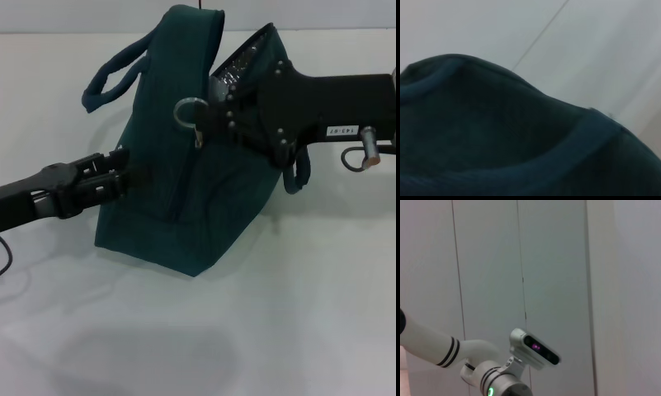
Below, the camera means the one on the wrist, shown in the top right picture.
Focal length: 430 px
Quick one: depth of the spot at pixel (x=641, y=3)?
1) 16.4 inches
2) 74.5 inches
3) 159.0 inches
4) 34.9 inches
4)
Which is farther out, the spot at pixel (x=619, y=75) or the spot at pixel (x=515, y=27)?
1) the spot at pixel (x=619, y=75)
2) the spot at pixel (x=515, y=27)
1)
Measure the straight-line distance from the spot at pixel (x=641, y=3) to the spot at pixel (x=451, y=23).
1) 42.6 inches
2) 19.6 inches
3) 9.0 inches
2)
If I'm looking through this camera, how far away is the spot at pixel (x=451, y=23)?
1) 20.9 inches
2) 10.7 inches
1)
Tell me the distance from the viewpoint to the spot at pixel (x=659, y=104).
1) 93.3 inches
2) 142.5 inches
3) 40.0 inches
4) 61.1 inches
4)
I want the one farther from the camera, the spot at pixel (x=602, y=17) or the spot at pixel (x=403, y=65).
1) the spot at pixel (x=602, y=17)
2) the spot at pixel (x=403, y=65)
1)
